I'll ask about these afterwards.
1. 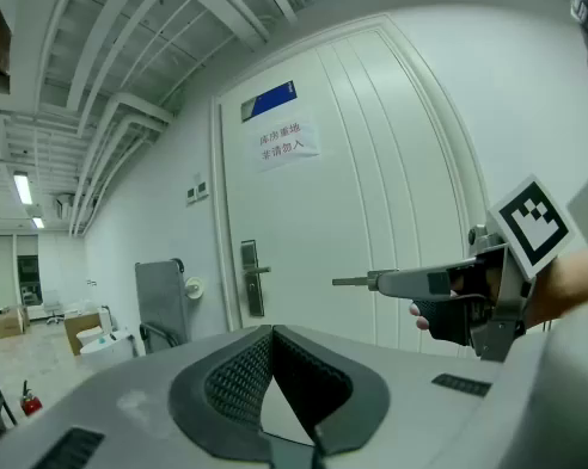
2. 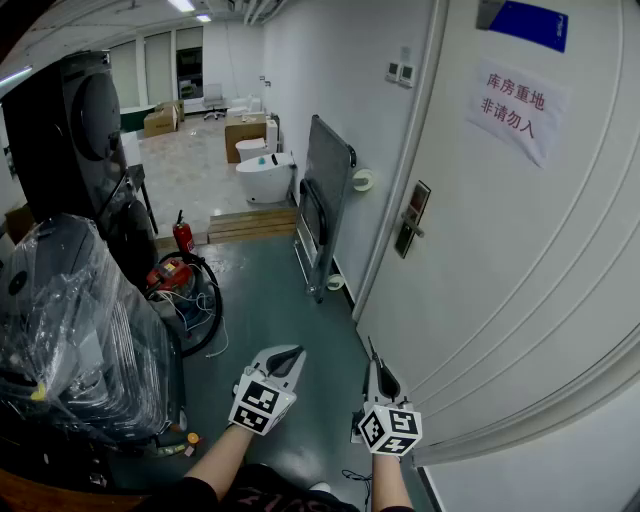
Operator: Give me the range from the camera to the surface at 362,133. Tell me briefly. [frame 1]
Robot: Looks like 60.3 cm.
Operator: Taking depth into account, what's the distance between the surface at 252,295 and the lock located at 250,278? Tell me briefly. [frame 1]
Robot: Approximately 7.4 cm.
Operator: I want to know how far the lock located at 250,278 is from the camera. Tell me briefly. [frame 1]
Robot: It's 73.7 cm away.
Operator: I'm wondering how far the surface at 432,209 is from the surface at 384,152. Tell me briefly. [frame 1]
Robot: About 24.7 cm.
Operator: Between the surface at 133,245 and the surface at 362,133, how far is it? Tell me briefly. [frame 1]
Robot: Straight line: 202.7 cm.
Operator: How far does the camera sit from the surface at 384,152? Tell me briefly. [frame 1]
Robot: Approximately 57.9 cm.
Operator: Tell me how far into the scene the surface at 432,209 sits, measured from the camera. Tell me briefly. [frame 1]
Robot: Its depth is about 52.4 cm.
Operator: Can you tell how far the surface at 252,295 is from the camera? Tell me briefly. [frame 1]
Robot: Roughly 73.2 cm from the viewpoint.
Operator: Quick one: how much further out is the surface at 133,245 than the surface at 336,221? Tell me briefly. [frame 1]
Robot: I'd say 72.1 cm.
